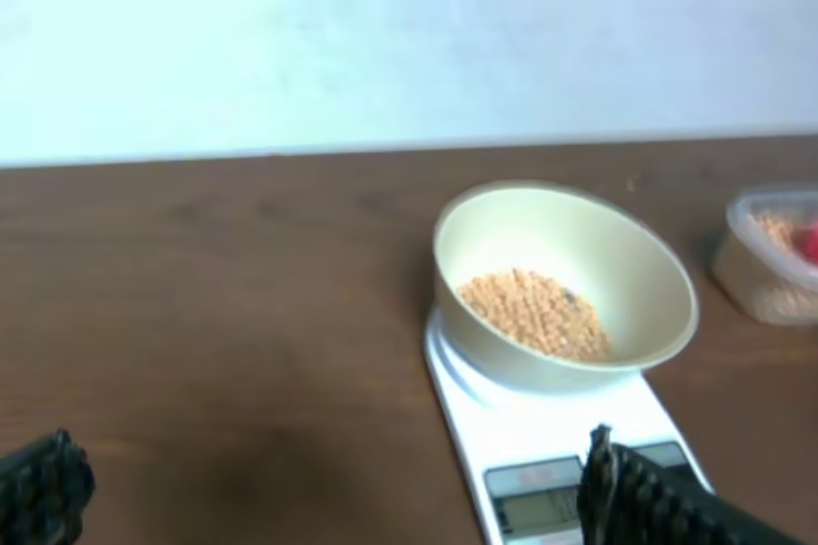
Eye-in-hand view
Teleop here, how wide is the bowl so I can set the jaws in m?
0.166
Which lies at the greater depth: the scale or the bowl?
bowl
